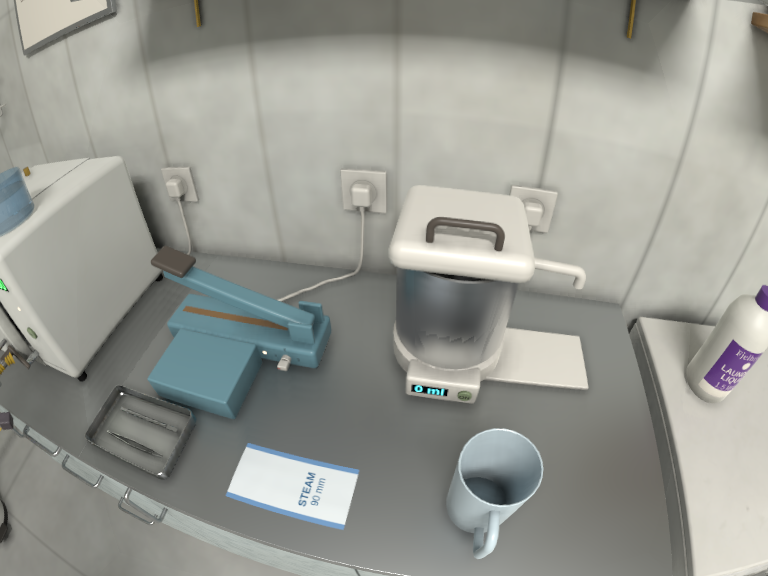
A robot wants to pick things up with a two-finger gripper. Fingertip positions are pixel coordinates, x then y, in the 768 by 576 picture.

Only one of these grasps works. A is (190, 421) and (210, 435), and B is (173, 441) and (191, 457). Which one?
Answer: B

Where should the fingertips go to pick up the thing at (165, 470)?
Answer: [[166, 449], [191, 461]]

